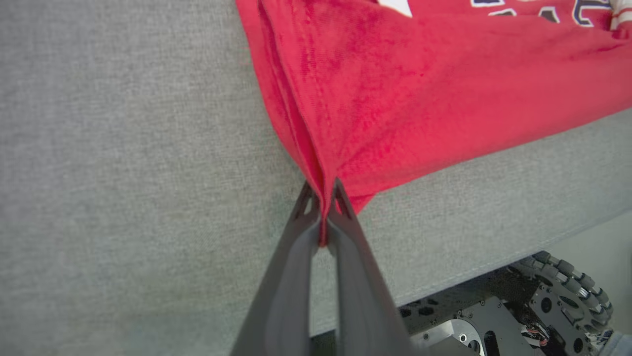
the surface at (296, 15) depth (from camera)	11.7 centimeters
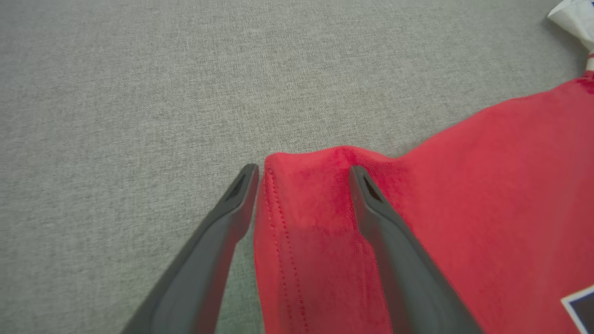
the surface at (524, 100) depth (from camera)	13.9 centimeters
